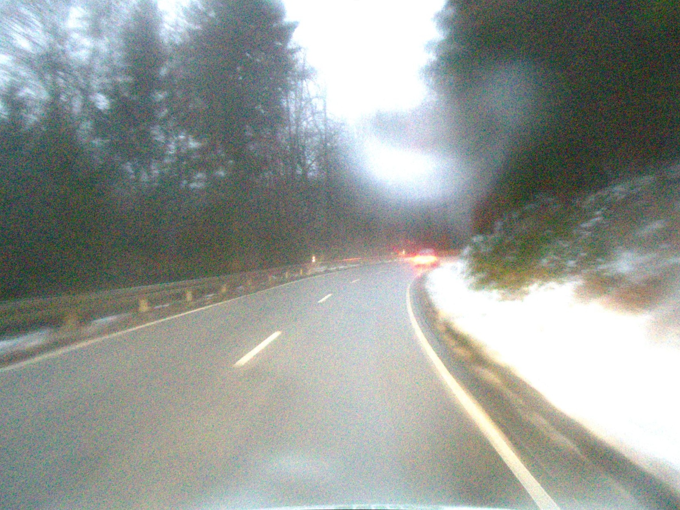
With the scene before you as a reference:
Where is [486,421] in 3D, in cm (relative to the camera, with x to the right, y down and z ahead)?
(141, 153, 660)

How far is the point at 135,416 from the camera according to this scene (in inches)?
265

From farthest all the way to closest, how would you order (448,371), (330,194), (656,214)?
(330,194), (656,214), (448,371)

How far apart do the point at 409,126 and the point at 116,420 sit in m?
35.2

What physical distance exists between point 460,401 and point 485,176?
33055mm

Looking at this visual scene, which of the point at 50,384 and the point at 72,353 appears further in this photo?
the point at 72,353

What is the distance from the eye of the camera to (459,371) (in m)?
9.18

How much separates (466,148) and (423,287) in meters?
13.3

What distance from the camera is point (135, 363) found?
33.2 feet

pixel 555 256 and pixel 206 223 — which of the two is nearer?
pixel 555 256

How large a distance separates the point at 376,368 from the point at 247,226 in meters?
35.6

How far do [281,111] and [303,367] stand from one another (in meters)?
23.2

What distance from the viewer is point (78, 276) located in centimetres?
2525

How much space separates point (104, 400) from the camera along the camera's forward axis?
7691mm

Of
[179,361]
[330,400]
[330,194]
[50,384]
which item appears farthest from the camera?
[330,194]

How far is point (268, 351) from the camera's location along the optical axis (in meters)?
11.3

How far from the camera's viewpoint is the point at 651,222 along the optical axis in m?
13.6

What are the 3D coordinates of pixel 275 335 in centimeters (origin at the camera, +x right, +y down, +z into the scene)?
(-125, 149, 1342)

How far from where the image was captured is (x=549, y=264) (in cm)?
1849

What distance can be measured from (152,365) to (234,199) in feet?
94.5

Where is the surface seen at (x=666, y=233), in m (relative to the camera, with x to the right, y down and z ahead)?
(5.38, -0.34, 11.23)

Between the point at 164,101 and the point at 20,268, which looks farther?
the point at 164,101

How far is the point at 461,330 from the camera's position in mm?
13369
